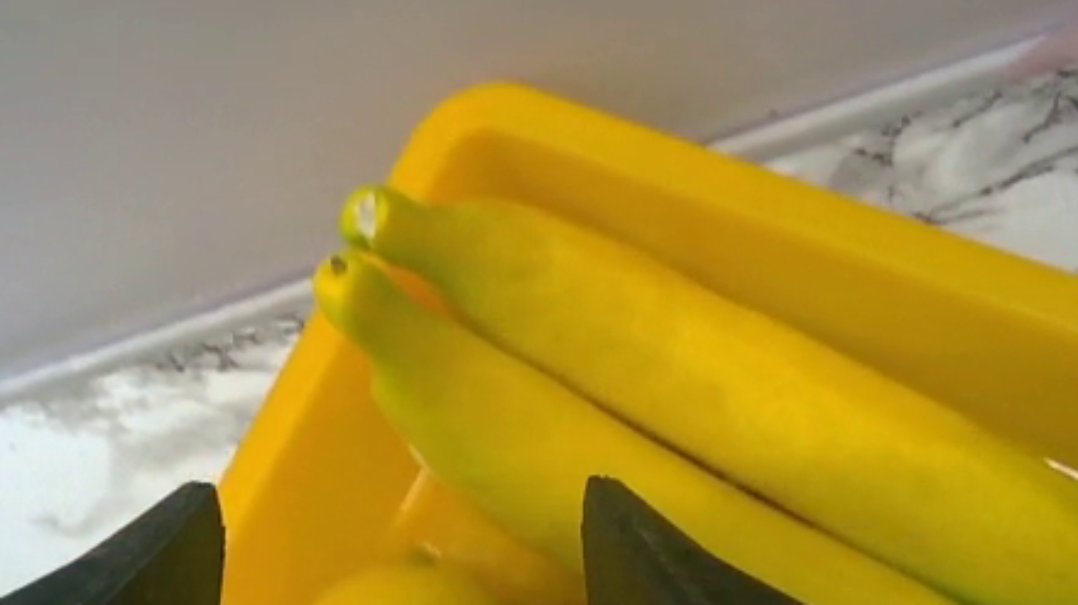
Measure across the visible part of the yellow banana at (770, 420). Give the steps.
True size ≈ 3.2 cm
Opposite edges: (739, 480), (812, 341)
Apparent size = √((812 − 739)² + (480 − 341)²) = 157 px
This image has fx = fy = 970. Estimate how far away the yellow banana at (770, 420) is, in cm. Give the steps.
Depth = focal length × true size / apparent size = 970 × 3.2 / 157 = 19.8 cm
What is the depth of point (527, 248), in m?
0.200
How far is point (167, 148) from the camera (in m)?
0.228
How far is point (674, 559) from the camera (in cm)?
10.7
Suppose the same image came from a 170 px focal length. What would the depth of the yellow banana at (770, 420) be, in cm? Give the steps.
Depth = focal length × true size / apparent size = 170 × 3.2 / 157 = 3.5 cm
